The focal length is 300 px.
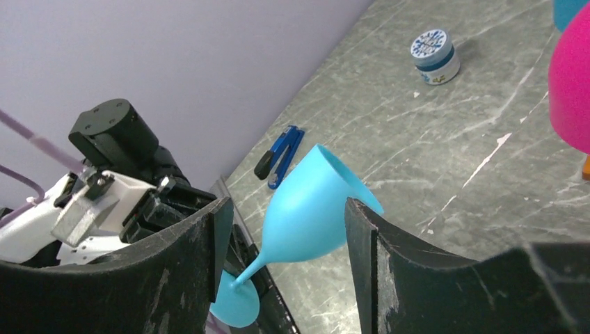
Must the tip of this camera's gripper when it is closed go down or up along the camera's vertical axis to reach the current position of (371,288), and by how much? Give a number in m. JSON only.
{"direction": "down", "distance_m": 0.021}

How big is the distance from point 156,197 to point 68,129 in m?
0.499

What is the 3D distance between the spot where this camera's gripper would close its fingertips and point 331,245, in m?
0.112

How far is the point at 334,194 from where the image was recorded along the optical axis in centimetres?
22.9

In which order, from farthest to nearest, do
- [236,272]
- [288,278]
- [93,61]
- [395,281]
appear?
[93,61], [288,278], [236,272], [395,281]

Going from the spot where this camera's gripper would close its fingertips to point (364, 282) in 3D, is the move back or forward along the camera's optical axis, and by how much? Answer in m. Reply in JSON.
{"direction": "back", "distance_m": 0.044}

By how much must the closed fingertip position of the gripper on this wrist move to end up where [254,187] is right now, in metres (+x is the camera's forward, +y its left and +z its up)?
(0.583, 0.104, -0.034)

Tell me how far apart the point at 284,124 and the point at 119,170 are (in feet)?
1.577

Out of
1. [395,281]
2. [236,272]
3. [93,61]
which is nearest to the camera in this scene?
[395,281]

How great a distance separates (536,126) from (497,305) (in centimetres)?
46.4

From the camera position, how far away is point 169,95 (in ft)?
2.250

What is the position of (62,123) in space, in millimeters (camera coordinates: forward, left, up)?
(619, 492, 87)

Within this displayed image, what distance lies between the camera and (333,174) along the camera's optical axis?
230 millimetres

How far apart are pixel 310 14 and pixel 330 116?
0.276 meters

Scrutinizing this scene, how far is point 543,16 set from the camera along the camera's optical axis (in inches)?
18.28

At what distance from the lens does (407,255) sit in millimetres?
75

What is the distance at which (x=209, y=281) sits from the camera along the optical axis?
0.377 ft

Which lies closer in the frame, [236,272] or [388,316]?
[388,316]

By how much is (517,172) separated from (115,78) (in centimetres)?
73.1

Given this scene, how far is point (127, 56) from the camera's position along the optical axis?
614 millimetres

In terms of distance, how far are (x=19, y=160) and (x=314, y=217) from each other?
69.9cm

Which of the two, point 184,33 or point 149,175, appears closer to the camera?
point 149,175

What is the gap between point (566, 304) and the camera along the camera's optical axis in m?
0.031

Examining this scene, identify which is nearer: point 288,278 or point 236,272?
point 236,272

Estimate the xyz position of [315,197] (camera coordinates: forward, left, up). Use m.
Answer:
(0.234, -0.012, -0.024)

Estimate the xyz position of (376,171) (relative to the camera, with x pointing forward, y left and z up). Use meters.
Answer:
(0.530, -0.133, -0.010)

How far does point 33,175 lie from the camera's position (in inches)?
24.99
